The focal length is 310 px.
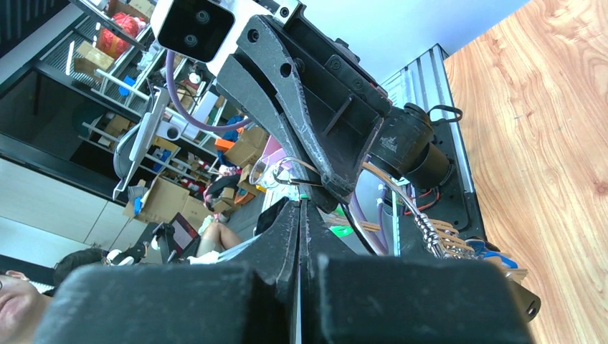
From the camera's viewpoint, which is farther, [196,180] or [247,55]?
[196,180]

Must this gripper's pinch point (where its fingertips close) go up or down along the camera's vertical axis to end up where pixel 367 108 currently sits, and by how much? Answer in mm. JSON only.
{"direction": "up", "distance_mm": 56}

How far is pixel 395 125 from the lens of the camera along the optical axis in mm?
372

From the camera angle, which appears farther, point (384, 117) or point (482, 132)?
point (482, 132)

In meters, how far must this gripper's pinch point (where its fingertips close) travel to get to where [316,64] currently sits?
0.091

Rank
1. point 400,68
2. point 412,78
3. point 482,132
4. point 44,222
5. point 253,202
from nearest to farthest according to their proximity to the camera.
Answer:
point 482,132, point 412,78, point 400,68, point 253,202, point 44,222

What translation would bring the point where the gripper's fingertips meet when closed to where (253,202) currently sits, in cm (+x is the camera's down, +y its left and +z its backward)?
(30.7, 47.1, -294.8)

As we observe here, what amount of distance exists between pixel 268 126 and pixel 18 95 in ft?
15.863

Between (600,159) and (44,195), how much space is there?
4.410 m

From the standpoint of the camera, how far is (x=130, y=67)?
3995 mm

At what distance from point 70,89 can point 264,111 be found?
4800mm

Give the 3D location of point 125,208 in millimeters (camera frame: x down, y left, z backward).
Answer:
(454, 2050, -3578)

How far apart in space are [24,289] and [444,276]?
3.508 ft

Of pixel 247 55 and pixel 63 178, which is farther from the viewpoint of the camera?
pixel 63 178

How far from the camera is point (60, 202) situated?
3.445m

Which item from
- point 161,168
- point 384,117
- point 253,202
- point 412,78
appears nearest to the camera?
point 384,117

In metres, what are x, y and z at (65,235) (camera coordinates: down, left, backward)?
(0.739, 2.665, -3.447)

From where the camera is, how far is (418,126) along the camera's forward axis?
368mm

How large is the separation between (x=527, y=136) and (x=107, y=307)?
1.541 ft

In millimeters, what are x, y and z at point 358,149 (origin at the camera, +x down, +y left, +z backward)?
(-11, -31, -167)

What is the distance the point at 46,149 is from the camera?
3705 mm

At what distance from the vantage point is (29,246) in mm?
3279

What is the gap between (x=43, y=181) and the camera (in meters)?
3.384

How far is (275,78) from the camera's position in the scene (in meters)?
0.174

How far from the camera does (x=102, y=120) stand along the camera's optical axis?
13.256 ft

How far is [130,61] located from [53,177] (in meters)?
1.690

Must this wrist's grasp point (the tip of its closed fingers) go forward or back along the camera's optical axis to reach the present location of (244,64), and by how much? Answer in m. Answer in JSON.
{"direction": "forward", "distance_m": 0.040}
